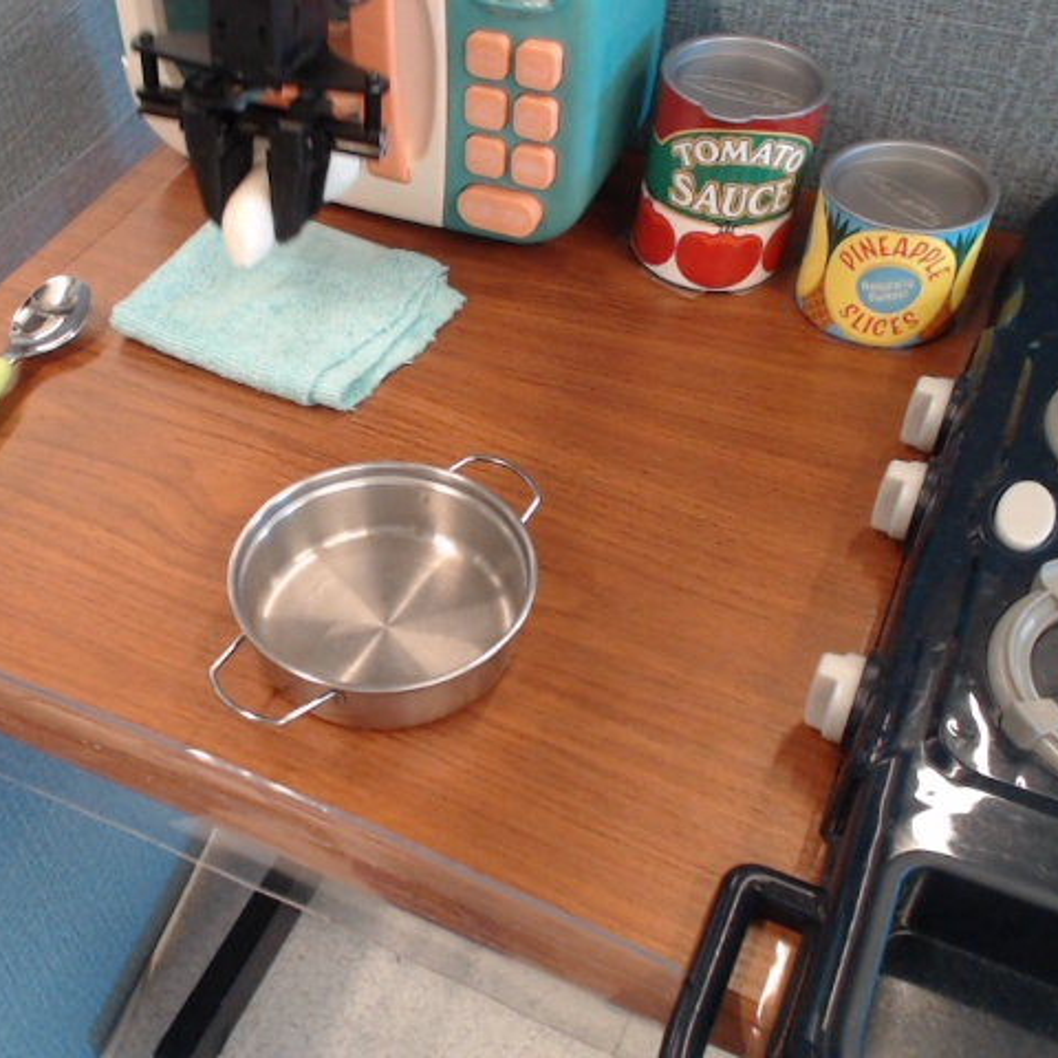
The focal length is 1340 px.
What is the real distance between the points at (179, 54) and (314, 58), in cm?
5.0
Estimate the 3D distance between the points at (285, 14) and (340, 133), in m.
0.05
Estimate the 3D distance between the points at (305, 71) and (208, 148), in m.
0.05
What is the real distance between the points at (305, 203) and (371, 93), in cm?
5.3
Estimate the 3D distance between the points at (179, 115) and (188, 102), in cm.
1.6
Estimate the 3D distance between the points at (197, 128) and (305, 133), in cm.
4.5
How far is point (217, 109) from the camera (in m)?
0.51
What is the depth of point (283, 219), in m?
0.52
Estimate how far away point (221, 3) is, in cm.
47.6
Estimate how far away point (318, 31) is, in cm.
51.1
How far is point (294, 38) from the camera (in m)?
0.49
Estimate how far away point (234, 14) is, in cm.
47.7
